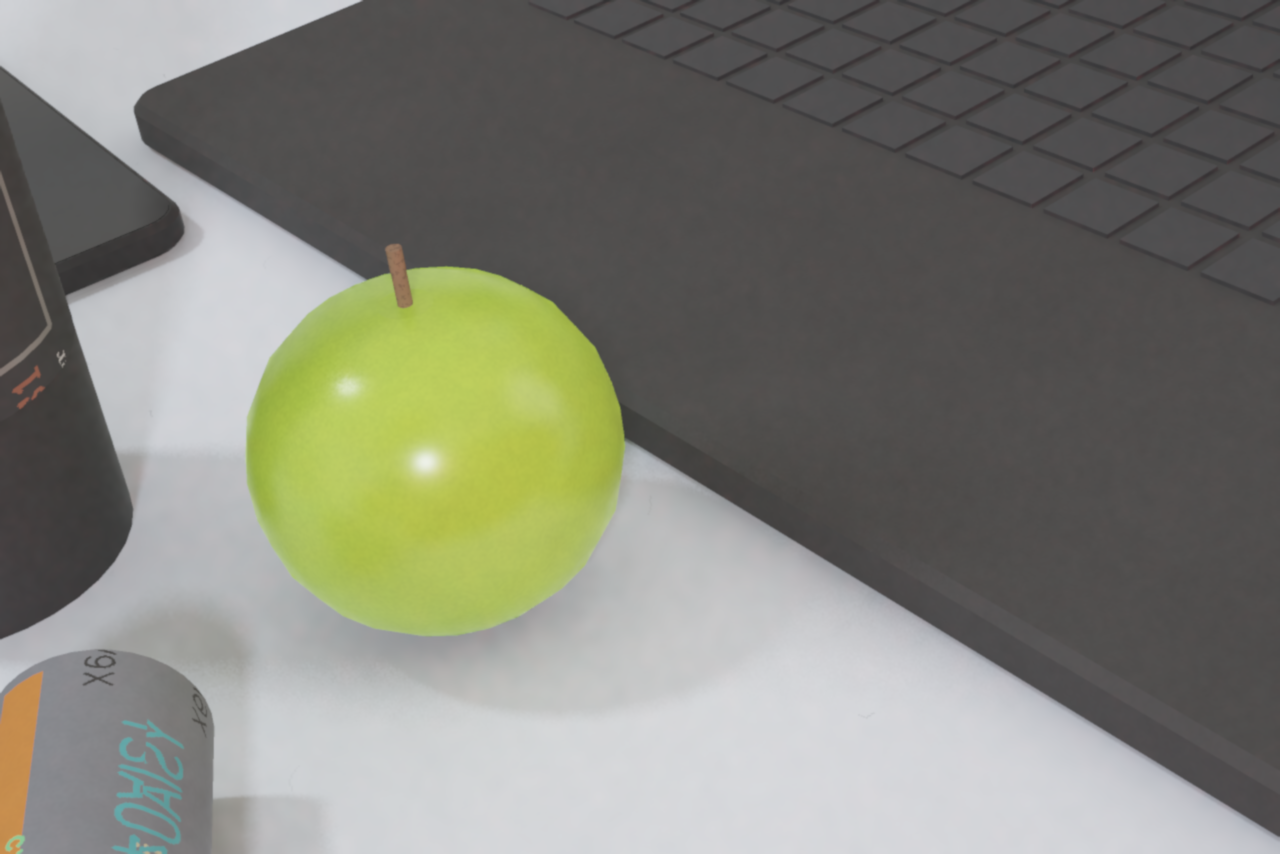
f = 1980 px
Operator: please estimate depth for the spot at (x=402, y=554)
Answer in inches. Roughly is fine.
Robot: 12 inches
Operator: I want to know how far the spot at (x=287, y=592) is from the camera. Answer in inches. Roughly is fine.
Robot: 14 inches
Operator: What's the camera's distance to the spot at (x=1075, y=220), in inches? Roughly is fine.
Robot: 15 inches
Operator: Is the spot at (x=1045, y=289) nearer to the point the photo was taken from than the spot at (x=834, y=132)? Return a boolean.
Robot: True
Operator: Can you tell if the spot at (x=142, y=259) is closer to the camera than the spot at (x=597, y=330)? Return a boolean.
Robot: False
